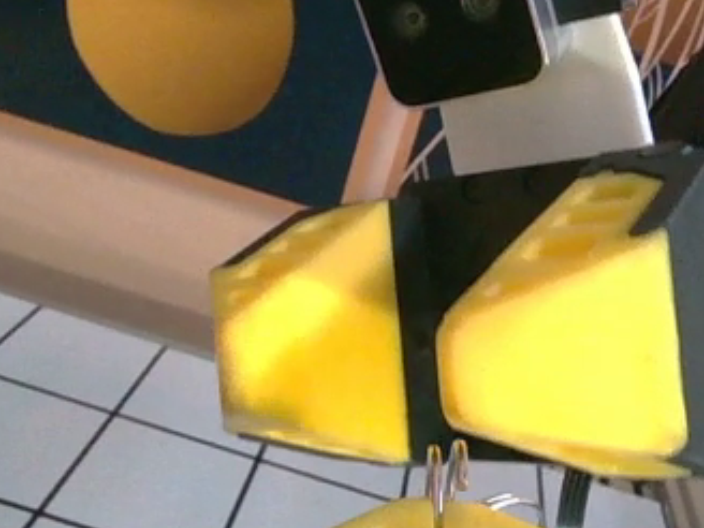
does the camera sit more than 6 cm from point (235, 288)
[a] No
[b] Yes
[b] Yes
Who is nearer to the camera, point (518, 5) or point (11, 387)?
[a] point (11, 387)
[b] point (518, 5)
[b] point (518, 5)
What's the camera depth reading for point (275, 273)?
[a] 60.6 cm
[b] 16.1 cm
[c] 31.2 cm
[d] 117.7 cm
[b] 16.1 cm
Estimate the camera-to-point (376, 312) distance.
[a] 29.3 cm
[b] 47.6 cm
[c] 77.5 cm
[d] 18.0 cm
[d] 18.0 cm
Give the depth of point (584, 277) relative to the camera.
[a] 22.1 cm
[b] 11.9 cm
[b] 11.9 cm
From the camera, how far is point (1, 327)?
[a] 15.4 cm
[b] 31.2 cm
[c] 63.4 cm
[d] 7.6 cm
[c] 63.4 cm
